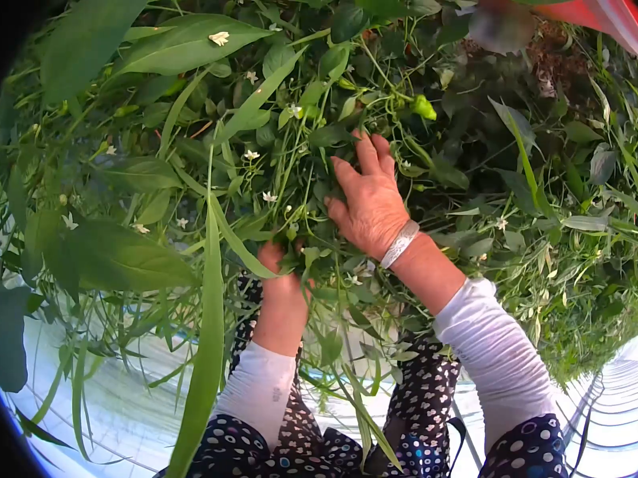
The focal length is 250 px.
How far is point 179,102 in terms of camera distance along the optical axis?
182mm

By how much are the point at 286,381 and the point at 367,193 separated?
0.828 feet

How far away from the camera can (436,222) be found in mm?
348

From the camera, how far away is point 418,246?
23.1cm

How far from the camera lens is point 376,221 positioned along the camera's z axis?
240 millimetres

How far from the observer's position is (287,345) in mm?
293

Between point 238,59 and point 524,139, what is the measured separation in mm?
387

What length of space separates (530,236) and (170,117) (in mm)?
488

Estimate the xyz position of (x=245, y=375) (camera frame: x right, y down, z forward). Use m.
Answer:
(-0.098, 0.172, 0.268)

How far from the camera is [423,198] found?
1.183 feet

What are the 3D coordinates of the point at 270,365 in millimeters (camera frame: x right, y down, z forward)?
(-63, 156, 270)

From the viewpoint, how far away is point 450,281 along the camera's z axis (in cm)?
21.2

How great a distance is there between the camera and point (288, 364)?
0.919 ft

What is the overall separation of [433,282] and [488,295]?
66 millimetres

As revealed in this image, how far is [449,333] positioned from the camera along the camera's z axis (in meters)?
0.208

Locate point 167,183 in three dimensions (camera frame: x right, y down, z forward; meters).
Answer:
(-0.117, -0.042, 0.159)

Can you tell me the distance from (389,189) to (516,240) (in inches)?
7.73
